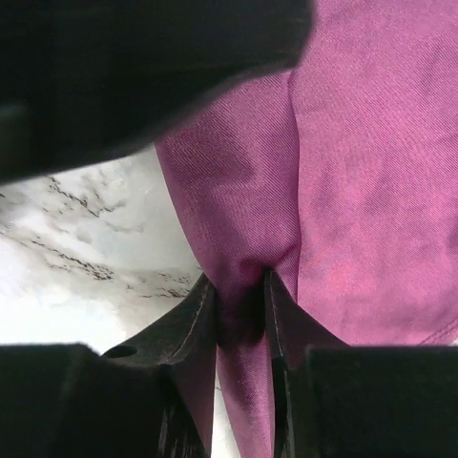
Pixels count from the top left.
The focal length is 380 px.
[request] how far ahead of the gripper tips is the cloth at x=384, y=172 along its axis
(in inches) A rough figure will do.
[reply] about 1 inch
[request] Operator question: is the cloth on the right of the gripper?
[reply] yes
